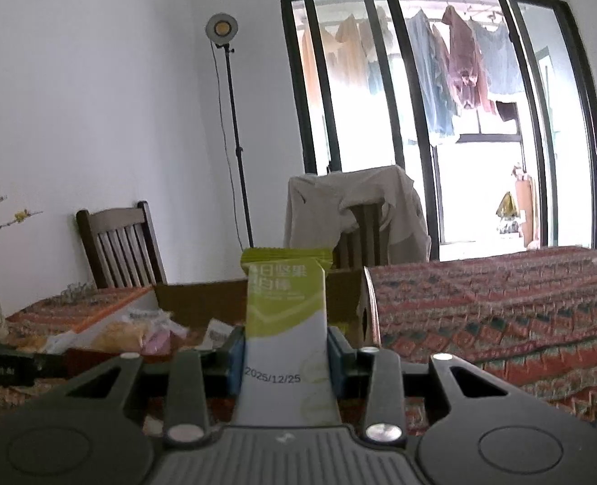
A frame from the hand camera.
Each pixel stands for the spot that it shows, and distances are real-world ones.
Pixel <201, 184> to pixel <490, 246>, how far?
3.019 metres.
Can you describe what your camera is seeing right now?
My gripper is around an upright snack packet in front of an open box on a table with a patterned cloth, with chairs, a lamp on a tall stand and hanging laundry behind.
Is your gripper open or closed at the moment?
Closed around a packet
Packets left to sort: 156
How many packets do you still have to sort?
156 packets
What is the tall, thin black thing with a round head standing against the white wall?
A floor lamp
